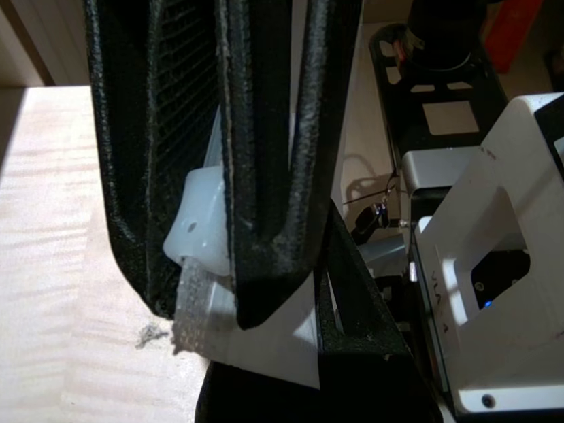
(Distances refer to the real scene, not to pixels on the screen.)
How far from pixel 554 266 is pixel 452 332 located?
17.7cm

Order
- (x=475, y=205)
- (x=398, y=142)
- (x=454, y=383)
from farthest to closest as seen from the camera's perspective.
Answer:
(x=398, y=142) → (x=454, y=383) → (x=475, y=205)

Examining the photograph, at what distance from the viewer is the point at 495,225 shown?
35.1 cm

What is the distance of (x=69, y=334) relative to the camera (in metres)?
0.272

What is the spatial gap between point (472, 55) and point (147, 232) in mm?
612

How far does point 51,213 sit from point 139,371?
135 millimetres

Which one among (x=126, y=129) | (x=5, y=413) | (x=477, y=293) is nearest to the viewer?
(x=126, y=129)

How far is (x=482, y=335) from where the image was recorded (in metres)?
0.348

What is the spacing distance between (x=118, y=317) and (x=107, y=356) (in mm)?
24

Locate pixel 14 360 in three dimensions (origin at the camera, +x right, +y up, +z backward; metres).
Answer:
(-0.165, -0.092, -0.262)

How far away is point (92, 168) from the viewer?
13.07 inches

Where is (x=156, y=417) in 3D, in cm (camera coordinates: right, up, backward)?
(-7.3, -12.0, -25.2)

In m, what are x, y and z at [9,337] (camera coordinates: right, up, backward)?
(-0.172, -0.080, -0.269)

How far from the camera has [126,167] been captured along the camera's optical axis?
6.1cm

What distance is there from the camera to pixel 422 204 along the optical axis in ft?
1.631

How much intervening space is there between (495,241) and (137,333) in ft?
0.973

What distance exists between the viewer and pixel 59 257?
0.971ft

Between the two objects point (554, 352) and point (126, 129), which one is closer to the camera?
point (126, 129)

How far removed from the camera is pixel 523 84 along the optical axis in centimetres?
142.6

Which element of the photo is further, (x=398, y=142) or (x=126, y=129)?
(x=398, y=142)

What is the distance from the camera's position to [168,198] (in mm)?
62

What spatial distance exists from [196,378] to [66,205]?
158 millimetres

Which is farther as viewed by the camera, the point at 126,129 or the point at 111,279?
the point at 111,279
